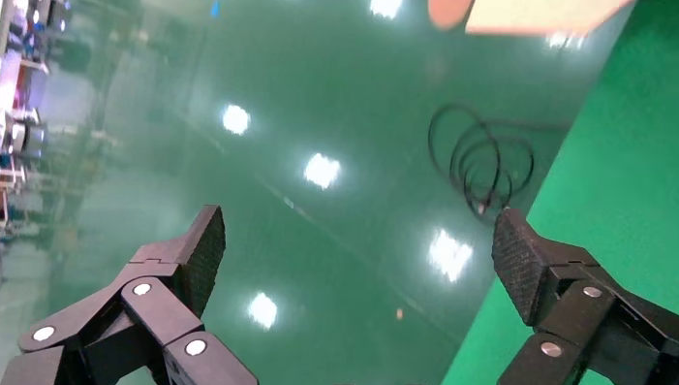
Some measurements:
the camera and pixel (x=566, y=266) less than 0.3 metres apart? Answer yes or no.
yes

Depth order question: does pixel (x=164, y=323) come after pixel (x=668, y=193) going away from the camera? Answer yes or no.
no

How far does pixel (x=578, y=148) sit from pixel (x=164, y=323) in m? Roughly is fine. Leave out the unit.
0.31

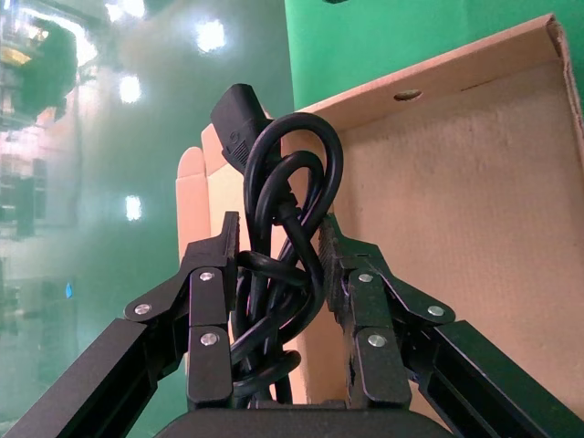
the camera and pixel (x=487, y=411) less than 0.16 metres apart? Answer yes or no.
yes

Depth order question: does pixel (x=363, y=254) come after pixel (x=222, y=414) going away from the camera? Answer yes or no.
yes

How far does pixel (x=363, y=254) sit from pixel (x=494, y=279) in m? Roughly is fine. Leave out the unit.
0.17

